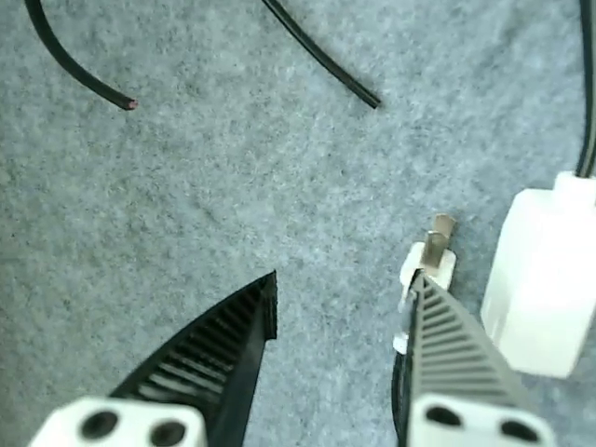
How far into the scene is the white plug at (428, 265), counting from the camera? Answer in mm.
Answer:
Roughly 136 mm
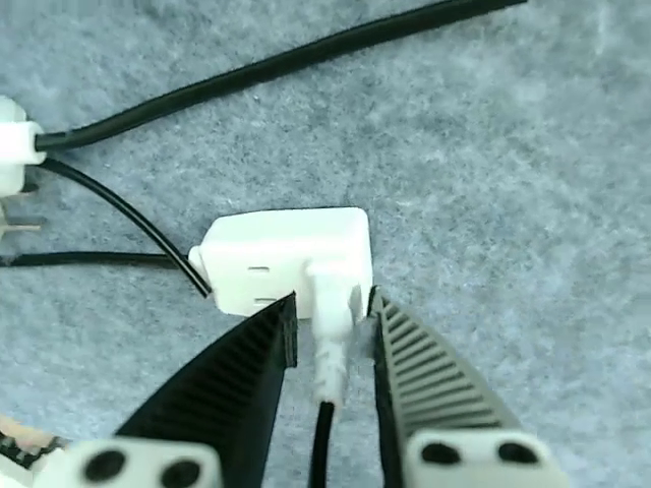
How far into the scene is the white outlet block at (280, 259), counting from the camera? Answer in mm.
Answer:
Roughly 131 mm
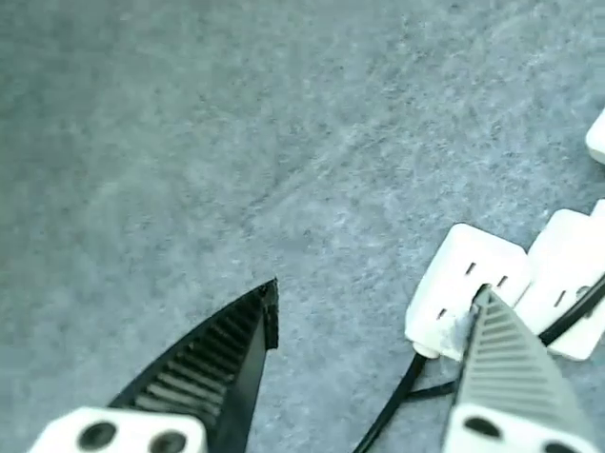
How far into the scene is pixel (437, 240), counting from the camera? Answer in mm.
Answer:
Roughly 170 mm
